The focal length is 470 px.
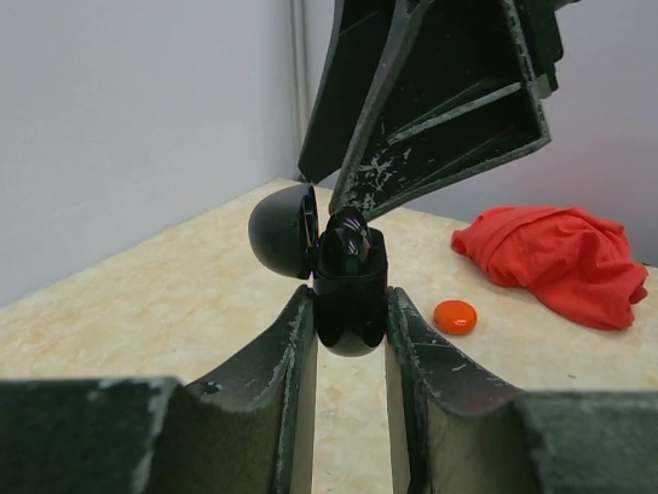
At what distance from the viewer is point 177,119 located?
0.741 meters

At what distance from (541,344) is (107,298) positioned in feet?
1.725

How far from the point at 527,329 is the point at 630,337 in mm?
112

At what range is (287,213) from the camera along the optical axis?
123mm

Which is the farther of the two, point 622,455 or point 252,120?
point 252,120

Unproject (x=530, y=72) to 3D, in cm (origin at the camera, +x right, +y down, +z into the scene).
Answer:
(6.3, -5.5, 14.3)

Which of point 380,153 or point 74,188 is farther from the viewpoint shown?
point 74,188

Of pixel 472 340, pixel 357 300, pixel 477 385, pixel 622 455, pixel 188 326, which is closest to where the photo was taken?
pixel 622 455

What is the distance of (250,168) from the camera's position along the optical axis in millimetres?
905

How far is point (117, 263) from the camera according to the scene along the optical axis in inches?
27.16

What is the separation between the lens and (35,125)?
579mm

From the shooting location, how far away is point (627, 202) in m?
0.681

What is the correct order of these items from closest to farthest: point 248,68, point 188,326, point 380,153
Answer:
1. point 380,153
2. point 188,326
3. point 248,68

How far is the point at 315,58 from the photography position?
35.26 inches

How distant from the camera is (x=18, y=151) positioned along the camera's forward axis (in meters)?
0.572

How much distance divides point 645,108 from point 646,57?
0.067 meters

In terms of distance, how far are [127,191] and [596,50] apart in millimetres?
697

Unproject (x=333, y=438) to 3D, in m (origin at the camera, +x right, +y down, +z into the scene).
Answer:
(0.004, 0.166, 0.412)

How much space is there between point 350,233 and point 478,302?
491 mm

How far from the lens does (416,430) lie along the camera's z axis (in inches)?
3.07

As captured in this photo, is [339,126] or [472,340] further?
[472,340]

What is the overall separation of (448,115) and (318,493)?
0.320m

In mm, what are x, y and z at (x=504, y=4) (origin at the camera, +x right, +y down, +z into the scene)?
(52, -71, 135)
